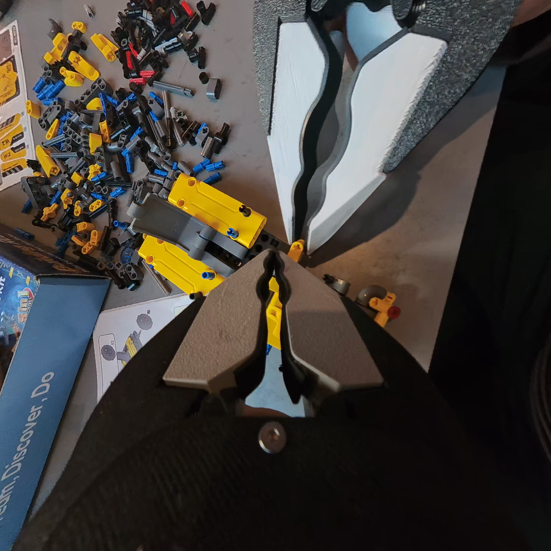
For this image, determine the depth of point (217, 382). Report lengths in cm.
6.5
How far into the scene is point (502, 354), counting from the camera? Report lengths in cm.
24.8
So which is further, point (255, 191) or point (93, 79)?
point (93, 79)
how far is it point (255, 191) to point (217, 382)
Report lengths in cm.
15.5
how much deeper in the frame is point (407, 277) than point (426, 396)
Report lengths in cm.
9.5
